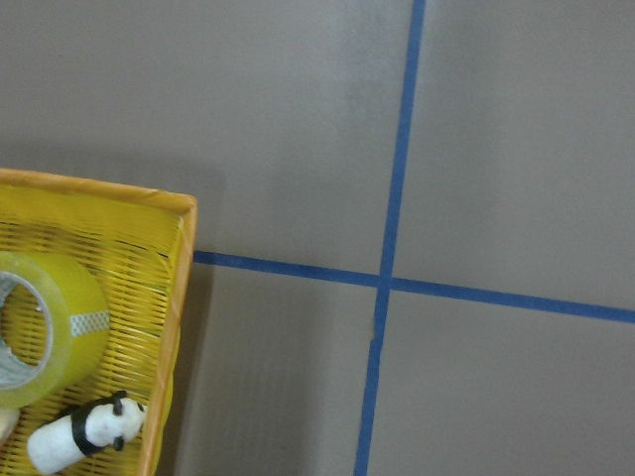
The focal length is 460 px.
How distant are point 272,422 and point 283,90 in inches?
10.61

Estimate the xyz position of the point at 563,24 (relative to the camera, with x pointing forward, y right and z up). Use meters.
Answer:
(0.371, 0.198, 0.173)

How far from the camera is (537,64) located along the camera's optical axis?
370mm

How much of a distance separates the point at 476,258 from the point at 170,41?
315 mm

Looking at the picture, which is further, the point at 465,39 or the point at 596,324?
the point at 465,39

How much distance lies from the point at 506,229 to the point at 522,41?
0.155 meters

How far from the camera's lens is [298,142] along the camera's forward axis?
0.379 metres

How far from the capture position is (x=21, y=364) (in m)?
0.362

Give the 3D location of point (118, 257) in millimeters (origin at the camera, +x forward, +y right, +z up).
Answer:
(368, -161, -17)

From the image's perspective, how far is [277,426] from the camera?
359 millimetres

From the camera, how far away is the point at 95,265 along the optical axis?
37.0cm

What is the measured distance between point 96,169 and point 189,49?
12.9 cm

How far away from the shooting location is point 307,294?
366 millimetres

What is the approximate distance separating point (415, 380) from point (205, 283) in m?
0.183

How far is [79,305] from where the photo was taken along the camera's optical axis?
33.7 centimetres

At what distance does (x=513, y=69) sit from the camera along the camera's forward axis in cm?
37.1

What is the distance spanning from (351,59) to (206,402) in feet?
0.991

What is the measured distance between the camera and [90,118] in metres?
0.395

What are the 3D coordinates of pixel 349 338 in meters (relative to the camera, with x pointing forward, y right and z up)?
(0.362, 0.024, -0.081)
